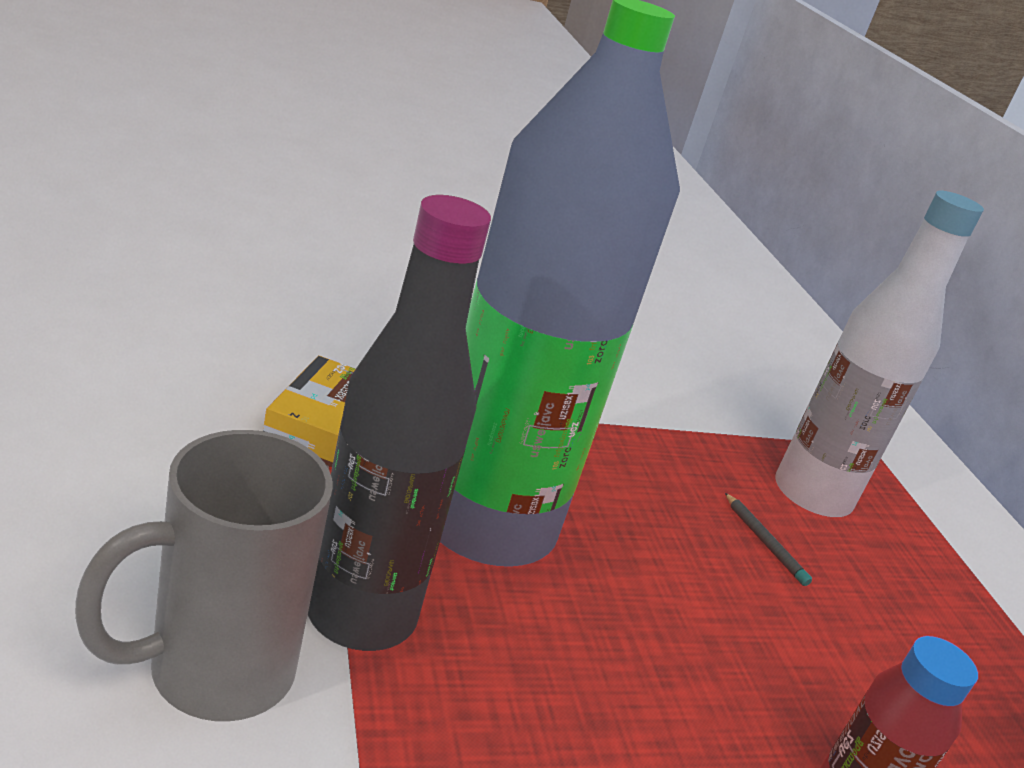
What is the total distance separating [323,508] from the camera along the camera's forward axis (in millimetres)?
435

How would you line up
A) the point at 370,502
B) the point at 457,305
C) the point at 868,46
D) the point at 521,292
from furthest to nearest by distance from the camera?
the point at 868,46 > the point at 521,292 > the point at 370,502 > the point at 457,305

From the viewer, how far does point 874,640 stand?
24.81 inches

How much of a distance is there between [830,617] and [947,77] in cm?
440.9

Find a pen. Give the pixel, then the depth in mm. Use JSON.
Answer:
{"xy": [770, 541], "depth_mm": 679}

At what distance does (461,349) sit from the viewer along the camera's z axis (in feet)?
1.498

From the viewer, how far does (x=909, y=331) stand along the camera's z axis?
0.661m

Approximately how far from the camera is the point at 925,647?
479mm

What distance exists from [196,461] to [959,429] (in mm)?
986

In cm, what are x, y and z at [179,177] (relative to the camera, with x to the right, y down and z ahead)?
(-30.4, -18.9, 94.6)

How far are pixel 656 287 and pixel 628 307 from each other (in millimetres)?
481

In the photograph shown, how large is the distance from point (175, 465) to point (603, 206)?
225 mm

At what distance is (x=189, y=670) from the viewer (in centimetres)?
45.5

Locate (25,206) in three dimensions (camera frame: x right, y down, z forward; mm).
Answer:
(-390, -142, 830)

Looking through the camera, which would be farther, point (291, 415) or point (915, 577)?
point (915, 577)

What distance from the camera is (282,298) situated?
31.75 inches

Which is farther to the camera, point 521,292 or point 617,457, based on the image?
point 617,457

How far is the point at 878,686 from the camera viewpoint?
48.9cm
